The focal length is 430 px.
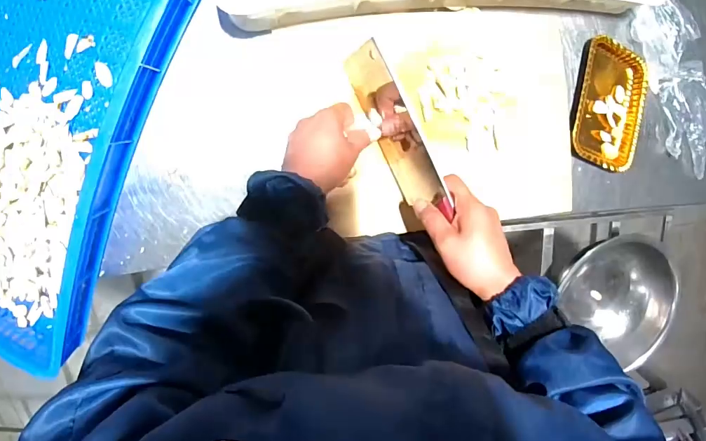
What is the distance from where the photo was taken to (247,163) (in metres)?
0.534

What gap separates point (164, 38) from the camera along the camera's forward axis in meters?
0.456

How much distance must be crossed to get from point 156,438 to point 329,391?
95mm

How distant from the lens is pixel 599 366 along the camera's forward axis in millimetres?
324

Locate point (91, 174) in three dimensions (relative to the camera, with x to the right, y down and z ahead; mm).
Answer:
(-287, -60, 413)

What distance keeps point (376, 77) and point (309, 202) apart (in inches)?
8.28

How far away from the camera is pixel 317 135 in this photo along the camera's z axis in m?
0.433

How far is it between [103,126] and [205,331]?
0.269m

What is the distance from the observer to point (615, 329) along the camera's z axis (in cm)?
86.9

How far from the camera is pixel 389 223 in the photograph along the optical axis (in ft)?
1.787

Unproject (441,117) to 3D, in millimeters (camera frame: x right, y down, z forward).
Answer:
(109, -130, 521)

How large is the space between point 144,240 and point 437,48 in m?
0.453

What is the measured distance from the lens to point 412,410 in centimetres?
20.3

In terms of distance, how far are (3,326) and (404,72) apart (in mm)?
676

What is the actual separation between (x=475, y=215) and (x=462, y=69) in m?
0.203

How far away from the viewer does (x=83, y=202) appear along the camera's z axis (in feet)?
1.373

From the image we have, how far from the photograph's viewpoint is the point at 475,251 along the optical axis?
40.8 centimetres

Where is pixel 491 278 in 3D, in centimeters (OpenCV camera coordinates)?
(13.5, 5.4, 40.3)
